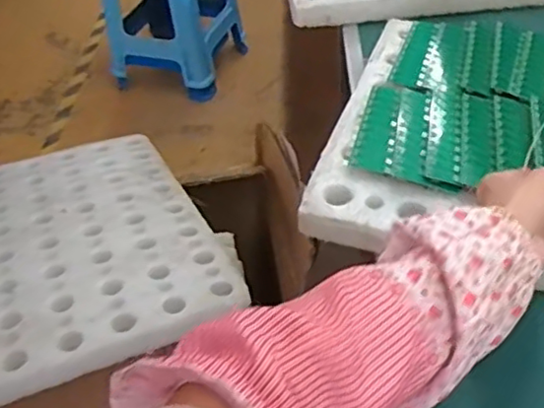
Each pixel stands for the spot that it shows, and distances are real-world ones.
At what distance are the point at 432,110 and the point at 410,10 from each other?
282 millimetres

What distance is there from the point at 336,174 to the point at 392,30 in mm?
280

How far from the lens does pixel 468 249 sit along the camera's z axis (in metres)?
0.399

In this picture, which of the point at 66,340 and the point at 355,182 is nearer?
the point at 355,182

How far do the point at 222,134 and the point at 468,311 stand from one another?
163.6cm

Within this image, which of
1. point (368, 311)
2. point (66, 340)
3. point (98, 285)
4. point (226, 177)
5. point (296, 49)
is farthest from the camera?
point (296, 49)

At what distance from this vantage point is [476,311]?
0.388 m

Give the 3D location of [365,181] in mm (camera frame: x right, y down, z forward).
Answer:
(88, -21, 615)

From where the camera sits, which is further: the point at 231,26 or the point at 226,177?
the point at 231,26

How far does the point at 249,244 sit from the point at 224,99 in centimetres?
107.9

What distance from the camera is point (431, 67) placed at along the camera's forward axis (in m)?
0.714

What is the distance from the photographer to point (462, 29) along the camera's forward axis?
2.511ft

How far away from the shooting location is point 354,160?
613mm

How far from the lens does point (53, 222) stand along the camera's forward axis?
95.1 cm

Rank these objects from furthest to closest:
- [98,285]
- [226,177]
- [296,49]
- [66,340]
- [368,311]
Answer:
[296,49], [226,177], [98,285], [66,340], [368,311]

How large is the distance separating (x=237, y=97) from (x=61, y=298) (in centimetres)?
144.0

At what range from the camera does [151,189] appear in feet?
3.327

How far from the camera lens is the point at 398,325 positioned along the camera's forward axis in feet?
1.268

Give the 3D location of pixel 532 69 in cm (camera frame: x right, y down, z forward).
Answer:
(27.9, -14.5, 69.6)

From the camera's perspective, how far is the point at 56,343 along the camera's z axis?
737mm

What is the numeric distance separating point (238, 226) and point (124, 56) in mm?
1188

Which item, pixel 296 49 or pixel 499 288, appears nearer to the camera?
pixel 499 288

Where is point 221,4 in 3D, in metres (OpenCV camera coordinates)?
(-0.171, -0.669, 2.142)
